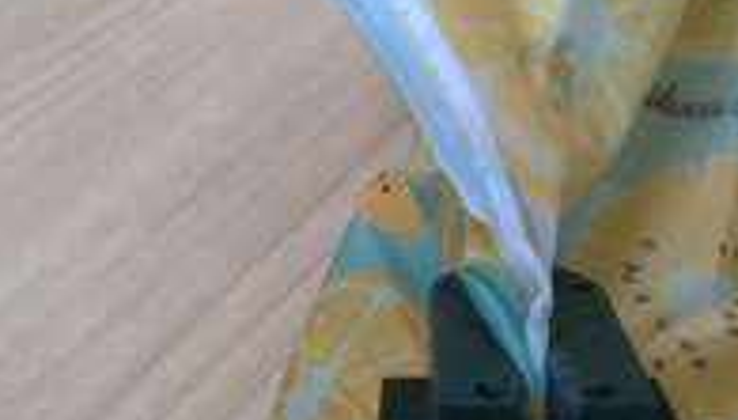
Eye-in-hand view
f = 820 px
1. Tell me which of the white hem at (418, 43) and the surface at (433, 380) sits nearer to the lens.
surface at (433, 380)
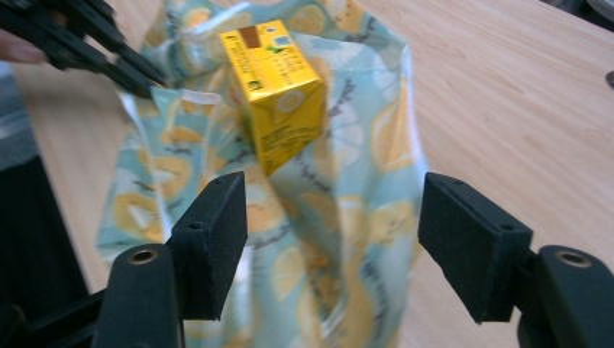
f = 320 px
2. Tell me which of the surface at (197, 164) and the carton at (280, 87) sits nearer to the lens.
carton at (280, 87)
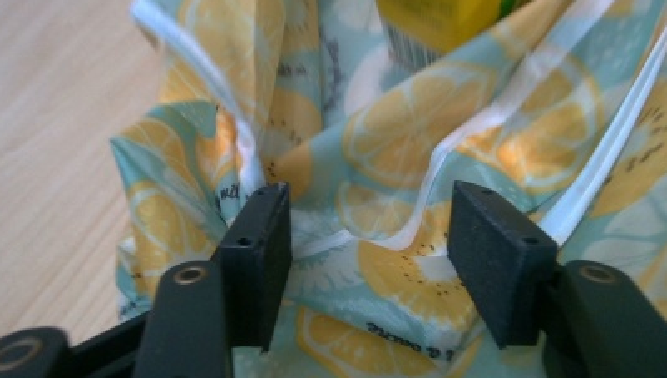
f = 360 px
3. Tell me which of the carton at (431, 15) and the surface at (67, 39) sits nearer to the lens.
carton at (431, 15)
